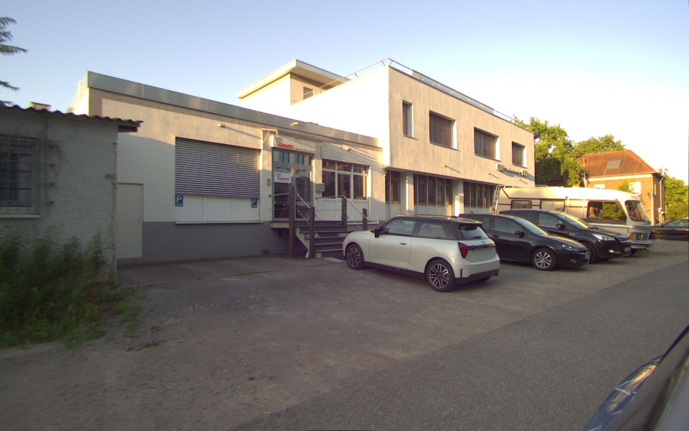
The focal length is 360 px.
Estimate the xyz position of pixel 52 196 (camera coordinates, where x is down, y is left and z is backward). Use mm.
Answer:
(-243, 4815, -5981)

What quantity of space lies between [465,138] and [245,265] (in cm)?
1742

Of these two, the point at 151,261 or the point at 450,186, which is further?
the point at 450,186

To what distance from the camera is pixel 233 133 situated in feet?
39.6

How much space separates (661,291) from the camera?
22.9ft

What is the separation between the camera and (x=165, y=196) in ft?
34.7

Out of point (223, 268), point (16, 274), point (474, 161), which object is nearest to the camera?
point (16, 274)

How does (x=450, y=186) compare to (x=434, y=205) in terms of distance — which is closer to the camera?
(x=434, y=205)

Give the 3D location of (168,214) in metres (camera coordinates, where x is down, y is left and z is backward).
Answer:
(0.08, 5.11, -10.60)

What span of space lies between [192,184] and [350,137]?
7.26 metres

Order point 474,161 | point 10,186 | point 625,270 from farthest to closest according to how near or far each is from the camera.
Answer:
point 474,161 → point 625,270 → point 10,186

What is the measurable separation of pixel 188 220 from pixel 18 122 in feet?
18.6

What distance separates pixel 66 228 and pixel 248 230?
254 inches

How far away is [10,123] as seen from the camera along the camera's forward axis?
562 centimetres

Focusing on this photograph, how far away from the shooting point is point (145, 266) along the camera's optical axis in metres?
9.10

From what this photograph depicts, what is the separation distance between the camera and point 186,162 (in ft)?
36.4

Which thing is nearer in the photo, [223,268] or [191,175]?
[223,268]

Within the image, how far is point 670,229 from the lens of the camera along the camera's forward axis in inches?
886

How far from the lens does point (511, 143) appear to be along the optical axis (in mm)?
27133

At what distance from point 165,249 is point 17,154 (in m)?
5.20

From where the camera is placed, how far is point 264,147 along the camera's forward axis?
1285 cm

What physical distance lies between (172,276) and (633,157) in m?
49.1

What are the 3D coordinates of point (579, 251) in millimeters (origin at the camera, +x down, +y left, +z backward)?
(1052, -6440, -9581)
